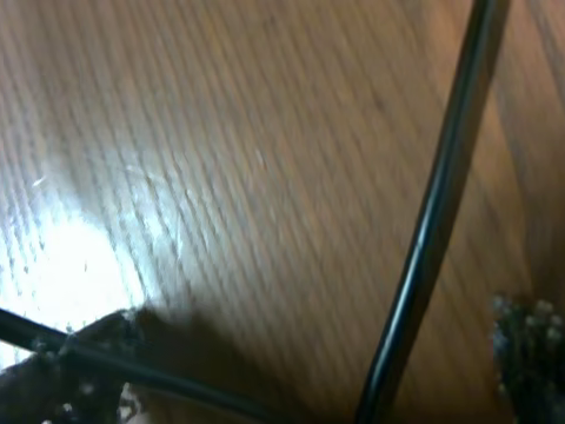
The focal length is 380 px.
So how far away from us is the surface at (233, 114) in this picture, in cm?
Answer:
Roughly 10.7cm from the viewpoint.
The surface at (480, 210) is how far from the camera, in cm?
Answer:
Roughly 10.0cm from the viewpoint.
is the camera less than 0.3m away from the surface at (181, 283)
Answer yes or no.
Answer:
Yes
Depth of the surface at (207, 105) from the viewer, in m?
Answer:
Looks like 0.107m.
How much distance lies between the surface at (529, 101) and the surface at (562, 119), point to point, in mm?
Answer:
Best guess: 10mm.
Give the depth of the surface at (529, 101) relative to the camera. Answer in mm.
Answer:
103mm.
